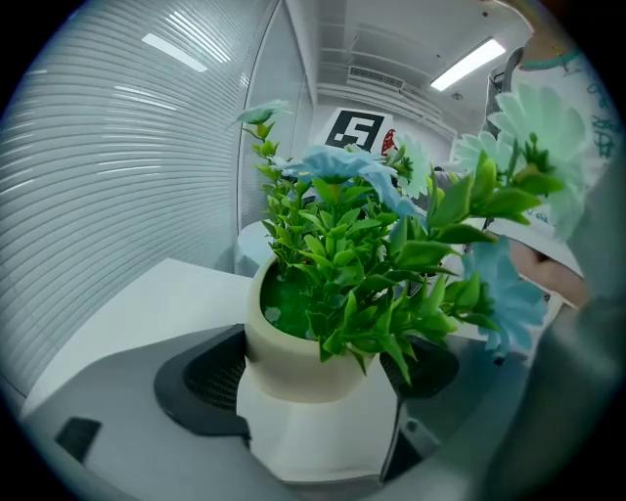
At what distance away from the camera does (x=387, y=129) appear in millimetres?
117

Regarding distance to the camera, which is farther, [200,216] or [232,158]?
[232,158]

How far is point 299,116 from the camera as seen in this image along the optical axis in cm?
151.0

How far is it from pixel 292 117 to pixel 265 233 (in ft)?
4.849

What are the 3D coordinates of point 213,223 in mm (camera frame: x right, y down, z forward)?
(-482, -136, 629)

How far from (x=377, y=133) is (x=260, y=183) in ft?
3.580

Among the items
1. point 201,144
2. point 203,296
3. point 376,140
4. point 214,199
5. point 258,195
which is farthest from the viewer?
point 258,195

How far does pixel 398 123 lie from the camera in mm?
2194

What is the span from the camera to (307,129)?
2104mm

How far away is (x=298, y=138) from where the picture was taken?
68.53 inches

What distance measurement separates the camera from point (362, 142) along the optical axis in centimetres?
12.6

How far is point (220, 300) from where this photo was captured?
0.852ft

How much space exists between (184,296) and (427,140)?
4.103m

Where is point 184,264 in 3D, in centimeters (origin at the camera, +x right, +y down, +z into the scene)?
(-35.4, 3.6, 32.9)

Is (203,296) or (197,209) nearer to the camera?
(203,296)

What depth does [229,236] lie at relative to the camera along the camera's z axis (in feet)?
2.569

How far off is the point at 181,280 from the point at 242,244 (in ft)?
1.122

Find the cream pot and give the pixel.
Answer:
(292, 356)
